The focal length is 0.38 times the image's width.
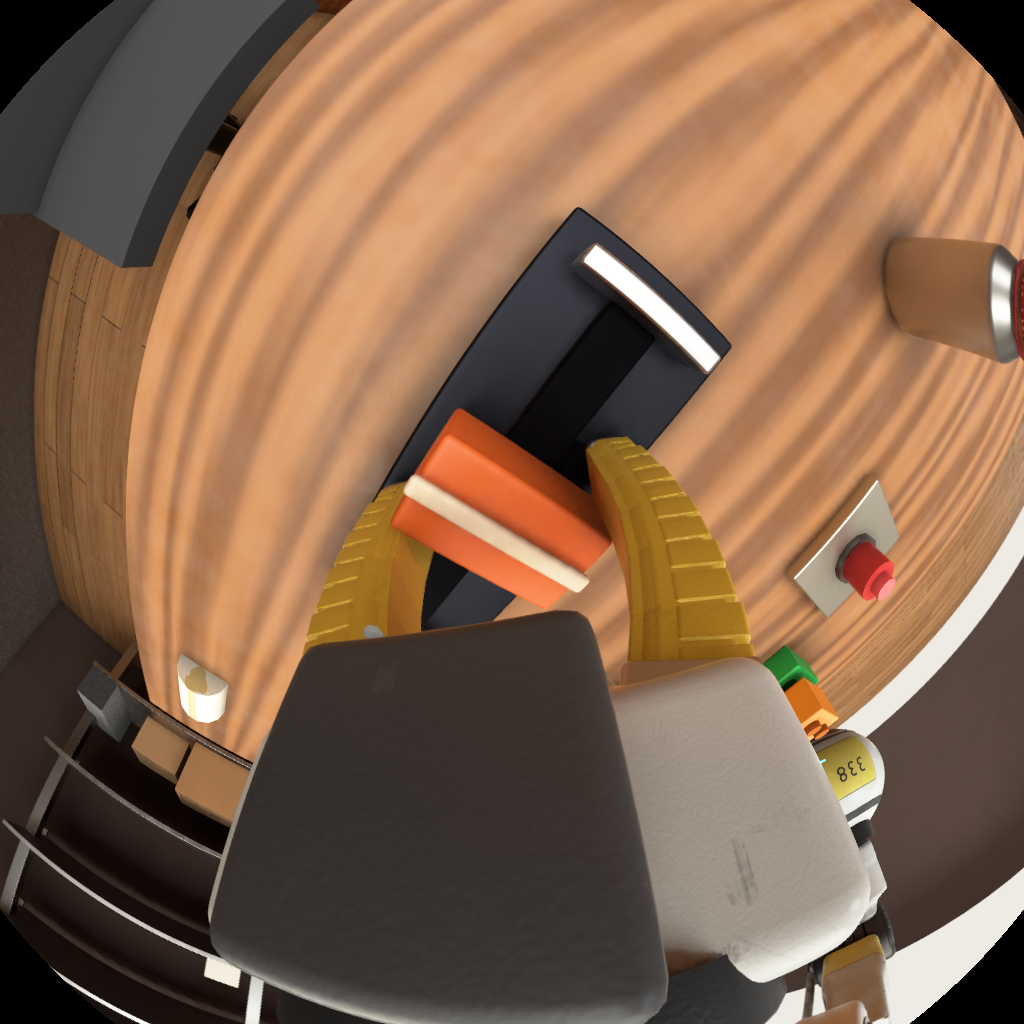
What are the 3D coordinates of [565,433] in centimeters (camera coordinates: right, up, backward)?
(2.2, 3.2, -15.4)

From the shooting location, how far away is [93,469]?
0.920 m

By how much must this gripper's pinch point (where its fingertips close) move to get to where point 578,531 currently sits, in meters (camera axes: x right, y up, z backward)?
(0.025, -0.016, 0.036)

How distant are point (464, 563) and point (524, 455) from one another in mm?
47

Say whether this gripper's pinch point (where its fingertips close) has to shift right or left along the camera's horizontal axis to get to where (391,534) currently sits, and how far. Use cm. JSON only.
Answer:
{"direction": "left", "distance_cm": 3.9}

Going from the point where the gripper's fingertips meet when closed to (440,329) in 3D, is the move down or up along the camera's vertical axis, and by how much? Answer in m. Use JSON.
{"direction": "up", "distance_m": 0.074}

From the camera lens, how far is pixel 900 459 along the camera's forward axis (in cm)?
19.5

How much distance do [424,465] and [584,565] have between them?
0.220 feet

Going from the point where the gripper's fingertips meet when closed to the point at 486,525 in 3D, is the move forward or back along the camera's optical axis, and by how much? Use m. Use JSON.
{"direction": "back", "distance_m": 0.043}

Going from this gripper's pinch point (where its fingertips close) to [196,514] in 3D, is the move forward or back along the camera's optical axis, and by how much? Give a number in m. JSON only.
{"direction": "forward", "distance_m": 0.034}

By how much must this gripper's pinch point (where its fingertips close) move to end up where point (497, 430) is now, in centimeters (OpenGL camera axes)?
(-0.4, 2.5, 0.8)

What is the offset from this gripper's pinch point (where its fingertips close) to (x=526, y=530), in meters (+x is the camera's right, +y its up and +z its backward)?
(0.007, -0.015, 0.037)

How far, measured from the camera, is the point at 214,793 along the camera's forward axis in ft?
3.471

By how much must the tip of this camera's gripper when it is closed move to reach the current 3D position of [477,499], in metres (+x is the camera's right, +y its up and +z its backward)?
(-0.010, -0.005, 0.043)

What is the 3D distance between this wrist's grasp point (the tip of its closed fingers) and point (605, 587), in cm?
10.6

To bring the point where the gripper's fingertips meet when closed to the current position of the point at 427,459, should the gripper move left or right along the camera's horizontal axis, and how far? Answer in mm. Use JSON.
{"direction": "left", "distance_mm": 26}

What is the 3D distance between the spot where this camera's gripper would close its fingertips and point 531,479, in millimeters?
39

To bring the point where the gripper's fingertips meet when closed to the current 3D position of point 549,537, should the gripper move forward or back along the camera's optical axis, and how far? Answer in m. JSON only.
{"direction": "back", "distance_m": 0.035}

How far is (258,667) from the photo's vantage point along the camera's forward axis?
27.8cm

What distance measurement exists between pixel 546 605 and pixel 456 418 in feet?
0.257
